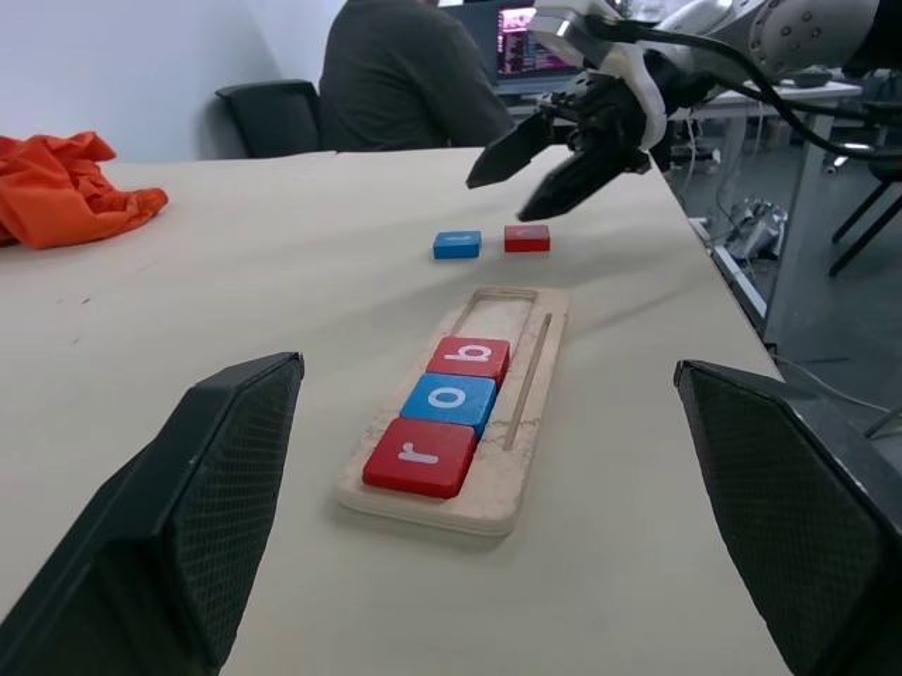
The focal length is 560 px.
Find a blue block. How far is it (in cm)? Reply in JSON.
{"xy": [458, 400], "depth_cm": 19.9}
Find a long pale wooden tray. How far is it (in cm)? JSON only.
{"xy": [527, 317], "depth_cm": 26.6}
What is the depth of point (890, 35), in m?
0.30
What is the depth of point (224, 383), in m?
0.08
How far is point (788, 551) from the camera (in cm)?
6.9
